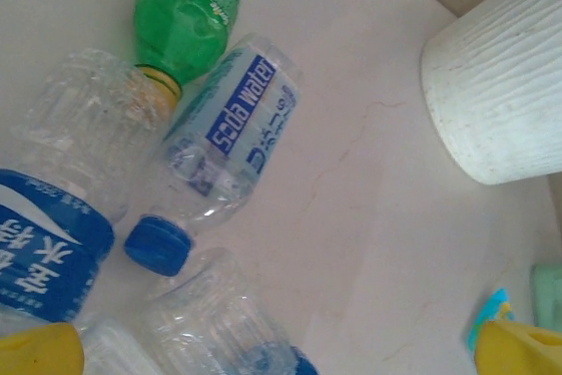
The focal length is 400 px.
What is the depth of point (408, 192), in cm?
40.7
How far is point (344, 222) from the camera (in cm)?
33.7
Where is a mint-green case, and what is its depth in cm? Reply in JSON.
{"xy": [561, 298], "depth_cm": 49.4}
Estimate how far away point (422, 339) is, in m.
0.361
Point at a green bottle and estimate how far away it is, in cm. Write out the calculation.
Location: (191, 7)
Edge pixels: (135, 2), (228, 36)
Size in the image = √((228 - 135)² + (36 - 2)²) = 99 px
Actual size ≈ 5.6 cm
Depth = focal length · actual size / size in the image = 400 · 5.6 / 99 = 22.6 cm
